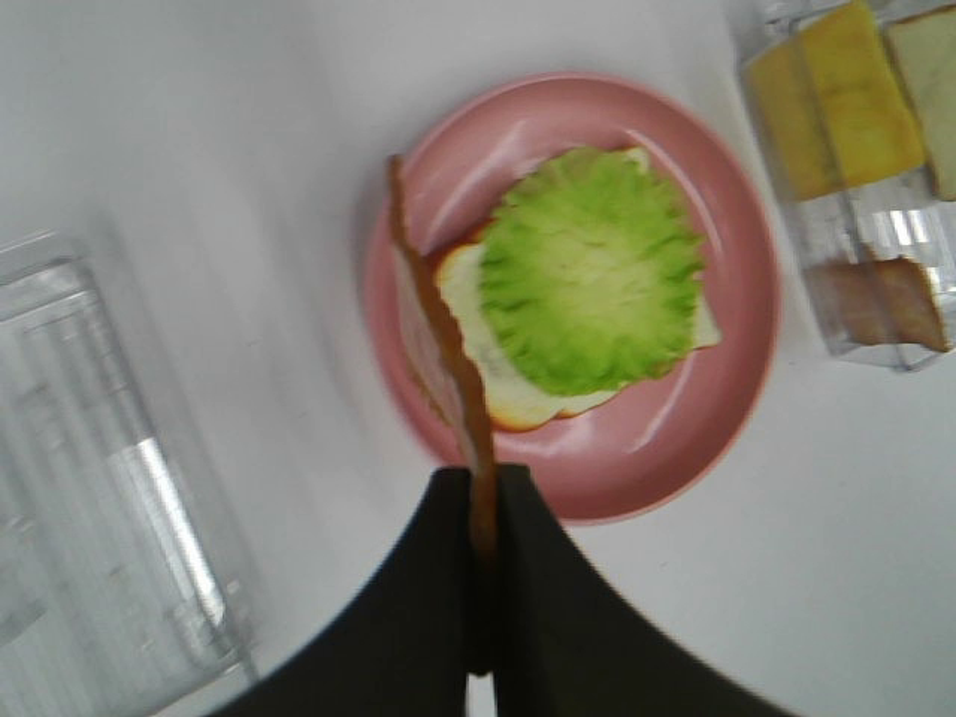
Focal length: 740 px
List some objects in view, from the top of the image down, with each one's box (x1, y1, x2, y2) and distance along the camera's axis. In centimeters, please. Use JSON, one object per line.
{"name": "clear plastic container", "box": [741, 0, 956, 370], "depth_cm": 37.2}
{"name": "yellow sponge block", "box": [748, 0, 925, 200], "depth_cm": 34.9}
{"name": "pink plate", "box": [366, 73, 778, 521], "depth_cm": 36.8}
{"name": "green lettuce", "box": [479, 146, 704, 396], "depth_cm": 34.1}
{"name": "clear plastic container", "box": [0, 235, 254, 717], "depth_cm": 31.2}

